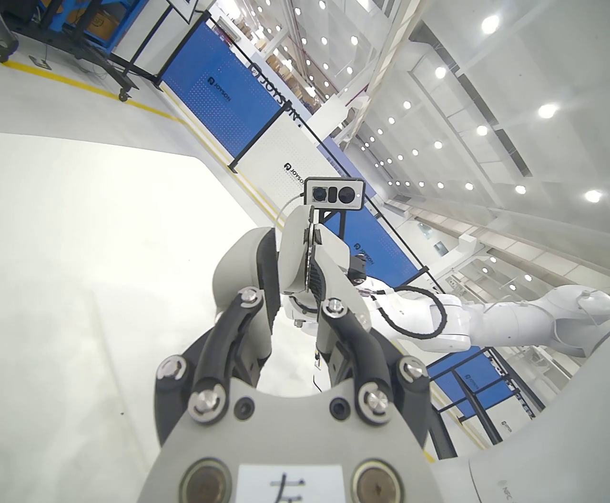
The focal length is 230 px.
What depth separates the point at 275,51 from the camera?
5.667 metres

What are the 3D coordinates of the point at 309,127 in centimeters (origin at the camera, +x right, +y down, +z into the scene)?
(15.8, -150.8, 274.5)

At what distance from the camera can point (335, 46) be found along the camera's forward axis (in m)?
5.088

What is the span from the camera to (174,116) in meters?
2.664

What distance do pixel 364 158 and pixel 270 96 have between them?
4498mm

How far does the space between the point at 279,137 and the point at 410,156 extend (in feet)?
16.276

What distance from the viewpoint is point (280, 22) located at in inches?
205.33

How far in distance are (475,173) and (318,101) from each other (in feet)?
13.947

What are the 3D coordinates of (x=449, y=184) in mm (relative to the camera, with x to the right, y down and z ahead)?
(3978, -1756, 5782)

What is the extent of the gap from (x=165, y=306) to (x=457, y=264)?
6309 millimetres

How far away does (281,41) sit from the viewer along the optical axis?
5.455 metres

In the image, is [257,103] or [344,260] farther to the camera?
[257,103]

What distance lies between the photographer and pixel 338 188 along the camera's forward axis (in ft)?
0.805

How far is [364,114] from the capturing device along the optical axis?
620.1cm

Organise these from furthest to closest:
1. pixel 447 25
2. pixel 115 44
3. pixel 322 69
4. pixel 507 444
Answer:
pixel 322 69, pixel 447 25, pixel 115 44, pixel 507 444

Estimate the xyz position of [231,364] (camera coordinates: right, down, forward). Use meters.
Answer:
(-0.021, 0.036, 0.071)

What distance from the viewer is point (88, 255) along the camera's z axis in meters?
0.249

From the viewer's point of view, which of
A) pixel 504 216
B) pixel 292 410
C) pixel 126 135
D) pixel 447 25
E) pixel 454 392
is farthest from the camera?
pixel 504 216

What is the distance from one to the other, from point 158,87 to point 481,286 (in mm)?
7387

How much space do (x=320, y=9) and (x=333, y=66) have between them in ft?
4.233

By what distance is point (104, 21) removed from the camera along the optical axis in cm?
181.9

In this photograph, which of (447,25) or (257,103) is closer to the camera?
(257,103)

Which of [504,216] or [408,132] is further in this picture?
[408,132]
